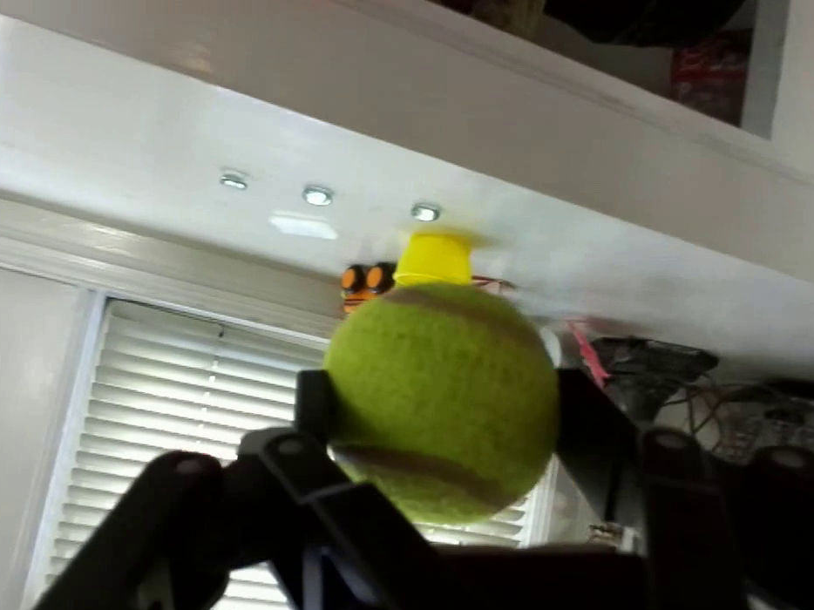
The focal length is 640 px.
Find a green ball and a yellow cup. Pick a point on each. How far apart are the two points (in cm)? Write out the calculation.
Green ball: at (444, 383), depth ≈ 13.9 cm
Yellow cup: at (435, 259), depth ≈ 47.6 cm
Offset across the image ≈ 8.0 cm
Depth offset = 47.6 - 13.9 = 33.7 cm
Straight-line distance = sqrt(offset across the image^2 + depth offset^2) = sqrt(8.0^2 + 33.7^2) = 34.6 cm
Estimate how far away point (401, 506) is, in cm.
15.0
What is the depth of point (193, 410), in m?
0.76
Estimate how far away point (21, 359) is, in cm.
69.0
